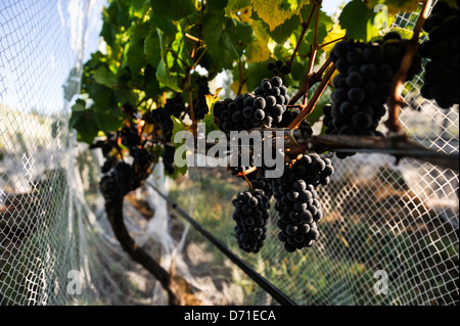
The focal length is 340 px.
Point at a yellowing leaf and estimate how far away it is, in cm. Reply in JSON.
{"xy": [259, 44], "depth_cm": 65.2}
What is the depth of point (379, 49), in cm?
31.0
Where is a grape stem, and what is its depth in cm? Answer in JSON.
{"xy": [312, 57], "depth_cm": 44.4}
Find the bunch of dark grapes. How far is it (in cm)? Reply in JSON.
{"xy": [364, 85], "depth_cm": 31.2}
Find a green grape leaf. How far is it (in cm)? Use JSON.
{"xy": [182, 143], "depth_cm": 50.6}
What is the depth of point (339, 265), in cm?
91.5
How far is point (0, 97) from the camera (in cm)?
46.1
